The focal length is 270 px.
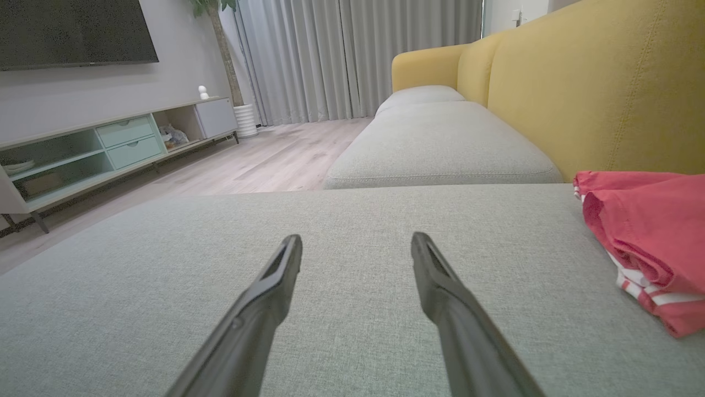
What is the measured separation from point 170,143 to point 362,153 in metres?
2.35

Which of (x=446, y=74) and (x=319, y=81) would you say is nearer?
(x=446, y=74)

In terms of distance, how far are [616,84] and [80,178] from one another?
2585 millimetres

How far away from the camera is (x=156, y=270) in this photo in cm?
31.3

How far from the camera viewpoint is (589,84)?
1.704ft

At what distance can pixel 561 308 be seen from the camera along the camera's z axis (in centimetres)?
20.3

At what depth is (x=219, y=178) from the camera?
76.47 inches

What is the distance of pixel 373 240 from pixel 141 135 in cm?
237.3

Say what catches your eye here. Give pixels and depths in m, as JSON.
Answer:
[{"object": "garment", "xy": [649, 243], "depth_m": 0.211}, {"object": "low cabinet", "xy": [109, 149], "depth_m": 1.750}]

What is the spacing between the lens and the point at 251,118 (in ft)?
10.57

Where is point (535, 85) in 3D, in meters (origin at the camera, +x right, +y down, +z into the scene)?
(0.536, -0.397, 0.781)

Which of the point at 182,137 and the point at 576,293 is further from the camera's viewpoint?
the point at 182,137

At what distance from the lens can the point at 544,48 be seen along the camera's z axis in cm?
73.9

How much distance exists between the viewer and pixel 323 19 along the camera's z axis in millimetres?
3163

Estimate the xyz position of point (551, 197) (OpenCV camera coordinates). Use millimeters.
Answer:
(270, -31, 364)

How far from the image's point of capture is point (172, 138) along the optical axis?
239.0 cm

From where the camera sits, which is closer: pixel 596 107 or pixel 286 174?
pixel 596 107

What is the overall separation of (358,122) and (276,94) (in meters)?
1.29
